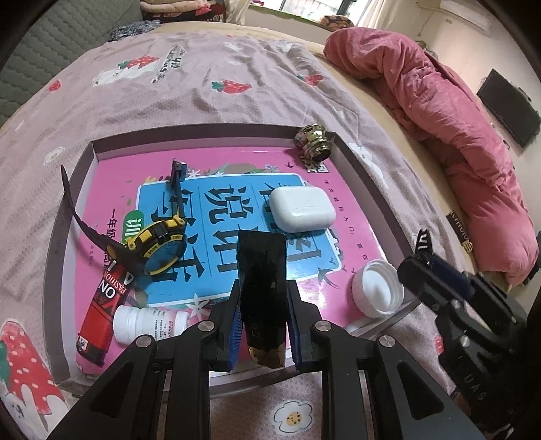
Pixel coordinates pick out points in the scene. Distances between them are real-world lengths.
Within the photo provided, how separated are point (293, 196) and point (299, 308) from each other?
0.350 feet

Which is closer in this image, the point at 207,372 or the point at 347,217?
the point at 207,372

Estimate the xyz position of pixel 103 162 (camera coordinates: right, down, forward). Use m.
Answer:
(-0.179, -0.076, 0.167)

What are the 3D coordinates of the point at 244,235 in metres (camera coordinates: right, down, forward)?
(-0.011, 0.001, 0.097)

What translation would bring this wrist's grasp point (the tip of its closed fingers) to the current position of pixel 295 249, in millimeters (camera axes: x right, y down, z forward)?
(24, -20, 43)

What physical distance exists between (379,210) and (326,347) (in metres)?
0.180

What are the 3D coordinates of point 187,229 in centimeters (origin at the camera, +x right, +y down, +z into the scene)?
(-6.4, -0.2, 15.9)

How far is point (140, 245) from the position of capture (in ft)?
0.332

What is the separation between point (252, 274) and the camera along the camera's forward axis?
9.4 cm

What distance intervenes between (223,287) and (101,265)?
3.95 inches

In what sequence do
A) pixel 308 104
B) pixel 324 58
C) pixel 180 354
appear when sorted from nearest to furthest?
pixel 180 354
pixel 308 104
pixel 324 58

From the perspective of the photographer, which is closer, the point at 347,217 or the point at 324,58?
the point at 347,217

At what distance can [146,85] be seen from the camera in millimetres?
253

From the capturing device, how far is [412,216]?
253 mm

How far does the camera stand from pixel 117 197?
0.156 m

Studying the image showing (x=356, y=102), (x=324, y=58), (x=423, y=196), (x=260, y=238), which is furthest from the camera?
(x=324, y=58)

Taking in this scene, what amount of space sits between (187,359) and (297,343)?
0.042 meters

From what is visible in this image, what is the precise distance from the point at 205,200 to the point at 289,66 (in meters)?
0.502

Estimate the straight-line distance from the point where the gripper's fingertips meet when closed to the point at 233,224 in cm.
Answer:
6.4

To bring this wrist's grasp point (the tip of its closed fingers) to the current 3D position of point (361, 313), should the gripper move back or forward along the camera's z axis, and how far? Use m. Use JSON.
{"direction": "forward", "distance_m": 0.025}

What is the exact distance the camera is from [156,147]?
189mm

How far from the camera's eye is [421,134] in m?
0.478

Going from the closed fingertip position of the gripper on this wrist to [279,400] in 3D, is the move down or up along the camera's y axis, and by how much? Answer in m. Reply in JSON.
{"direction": "down", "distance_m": 0.090}

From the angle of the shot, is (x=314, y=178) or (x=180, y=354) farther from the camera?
(x=314, y=178)

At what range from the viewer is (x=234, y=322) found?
0.087 metres

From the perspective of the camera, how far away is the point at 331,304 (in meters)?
0.155
